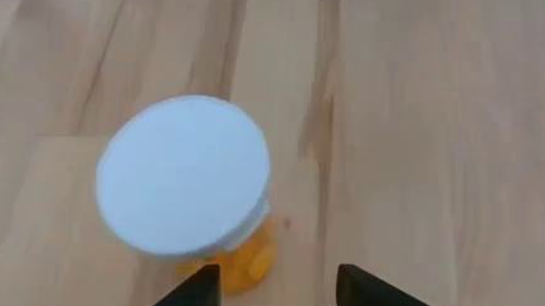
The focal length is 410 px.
Operator: Could you tell me the width of the white cap? Use inches. Tell me briefly.
Robot: About 1.7 in across.
Operator: What's the distance from my viewpoint to the white cap? Use inches. Tell me briefly.
Robot: 4.0 in.
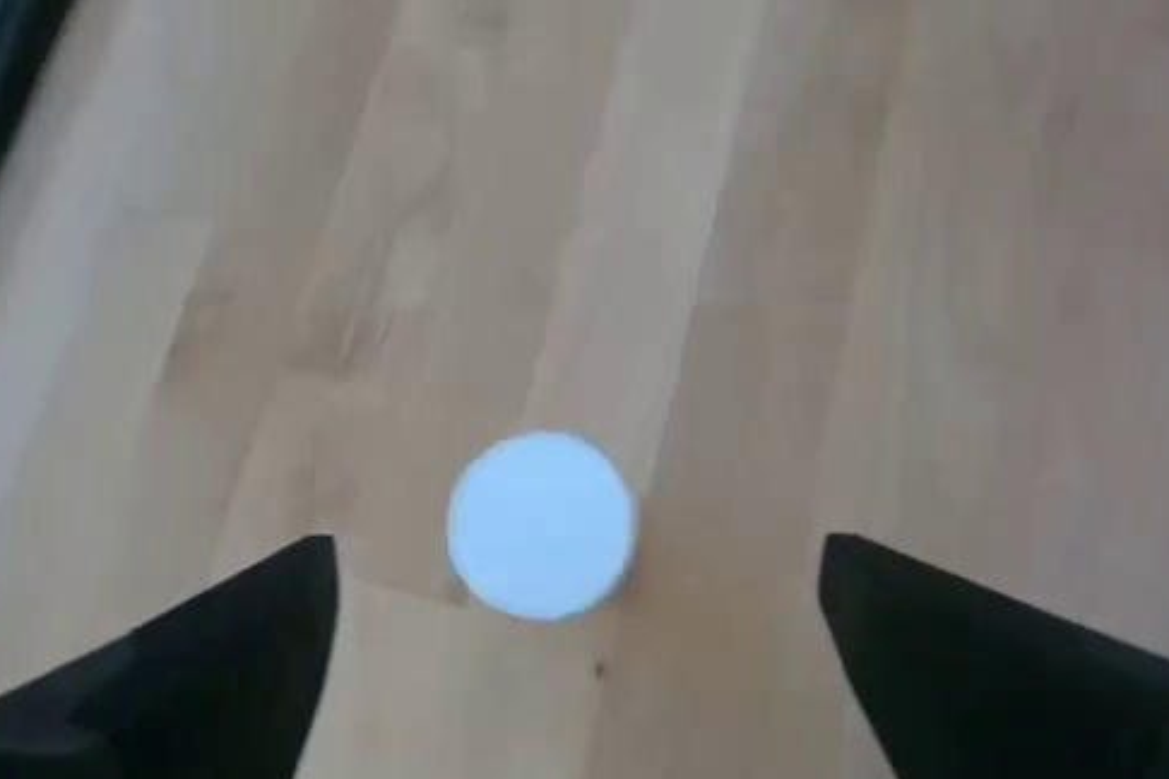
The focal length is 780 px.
Operator: What's the distance from my viewpoint to the white cap? Use inches. Tell me briefly.
Robot: 7.2 in.
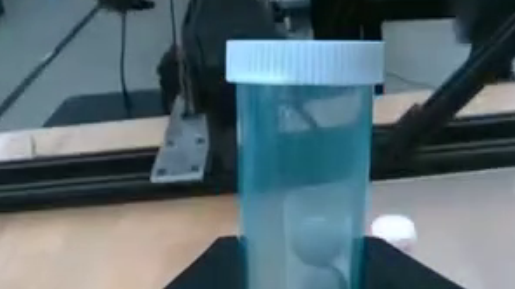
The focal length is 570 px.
Operator: What's the distance from my viewpoint to the round white cap? Use inches. Tell me briefly.
Robot: 3.4 in.
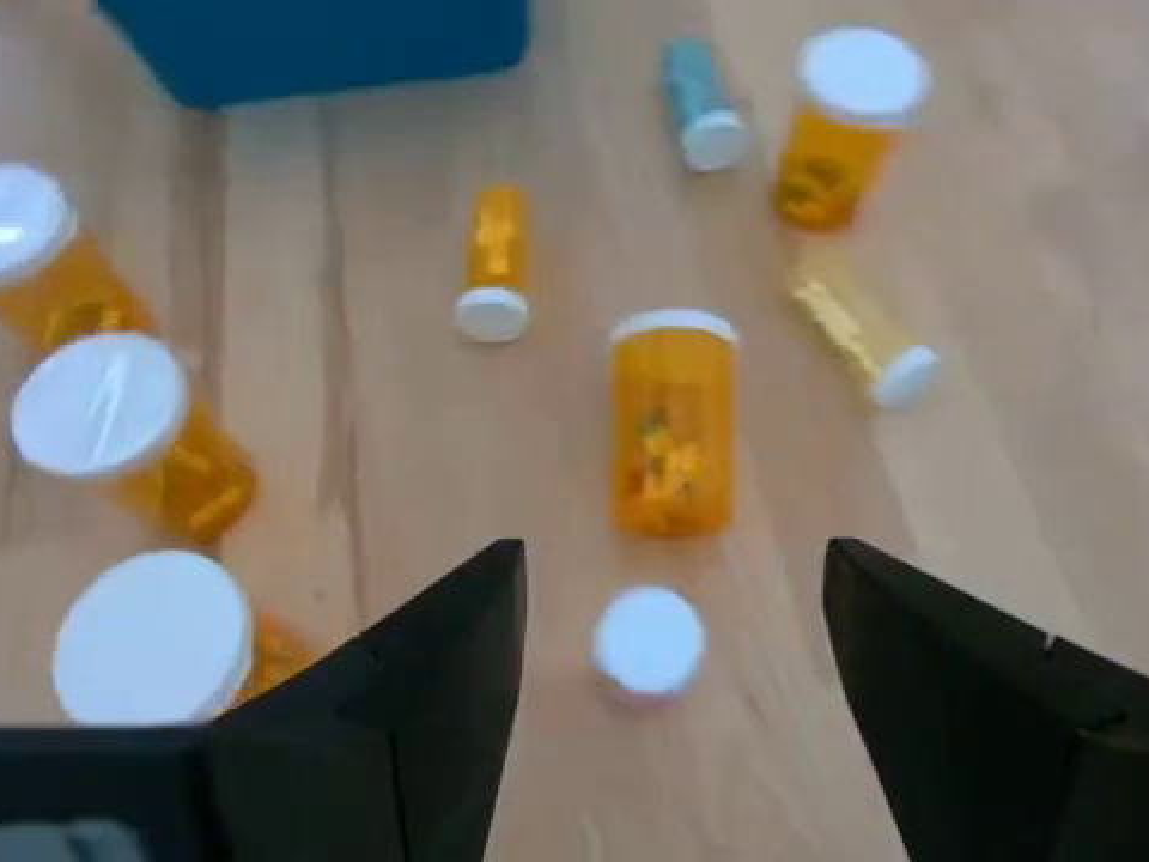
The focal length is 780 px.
Operator: What's the distance from my viewpoint to the toppled bottle near <669, 420>? Use inches. Tell me briefly.
Robot: 10.0 in.
